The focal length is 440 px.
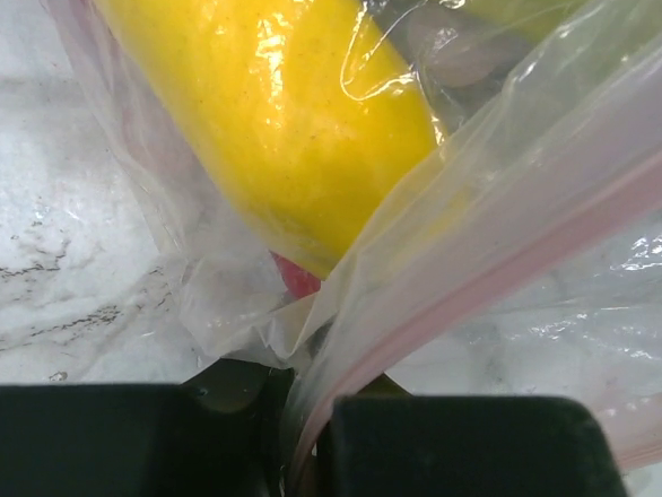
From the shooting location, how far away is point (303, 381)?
0.083 metres

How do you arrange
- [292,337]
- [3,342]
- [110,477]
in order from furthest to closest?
[3,342] → [292,337] → [110,477]

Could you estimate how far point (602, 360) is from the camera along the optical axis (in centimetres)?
22.6

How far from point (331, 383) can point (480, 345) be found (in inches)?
5.79

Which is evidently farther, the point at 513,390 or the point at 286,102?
the point at 513,390

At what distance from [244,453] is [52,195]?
15.0 centimetres

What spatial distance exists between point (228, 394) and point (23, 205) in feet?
0.444

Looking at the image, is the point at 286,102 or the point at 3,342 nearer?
the point at 286,102

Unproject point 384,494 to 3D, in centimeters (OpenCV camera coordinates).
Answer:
(0.4, 1.6, 2.9)

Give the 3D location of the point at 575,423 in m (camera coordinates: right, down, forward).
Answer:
(0.018, 0.013, 0.033)

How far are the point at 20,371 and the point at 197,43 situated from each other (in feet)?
0.444

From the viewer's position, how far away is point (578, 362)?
0.222 metres

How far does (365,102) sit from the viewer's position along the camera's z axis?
11.2 centimetres

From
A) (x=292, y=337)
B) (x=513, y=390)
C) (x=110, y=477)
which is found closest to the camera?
(x=110, y=477)

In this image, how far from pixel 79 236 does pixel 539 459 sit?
0.173 m

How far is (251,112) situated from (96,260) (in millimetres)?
96

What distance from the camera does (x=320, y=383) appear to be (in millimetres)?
80

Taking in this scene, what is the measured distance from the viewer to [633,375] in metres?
0.230

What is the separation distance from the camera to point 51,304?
0.529ft

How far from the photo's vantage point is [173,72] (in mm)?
114

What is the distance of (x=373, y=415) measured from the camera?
0.032m

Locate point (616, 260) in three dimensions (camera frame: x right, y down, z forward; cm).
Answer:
(15.0, 0.6, 23.3)

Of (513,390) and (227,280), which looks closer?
(227,280)
